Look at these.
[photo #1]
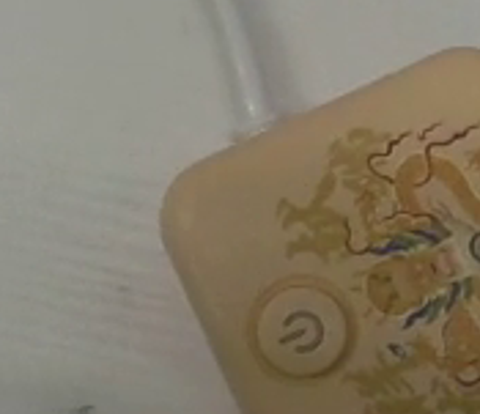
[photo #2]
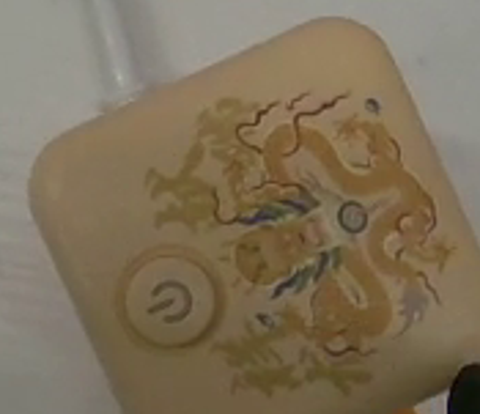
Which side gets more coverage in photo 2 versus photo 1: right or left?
right
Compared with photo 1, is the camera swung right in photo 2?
yes
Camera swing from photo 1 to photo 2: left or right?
right
